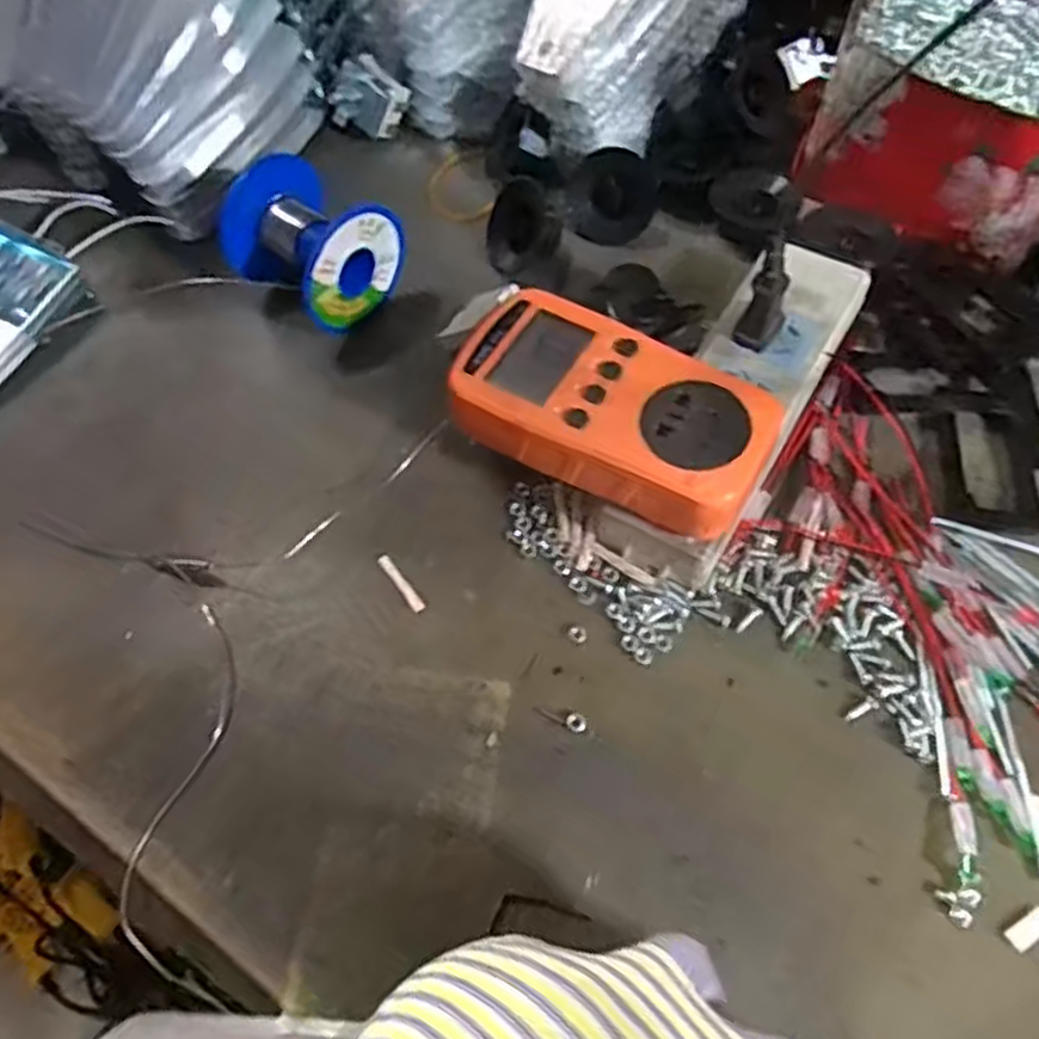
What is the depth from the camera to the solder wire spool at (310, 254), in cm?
41.4
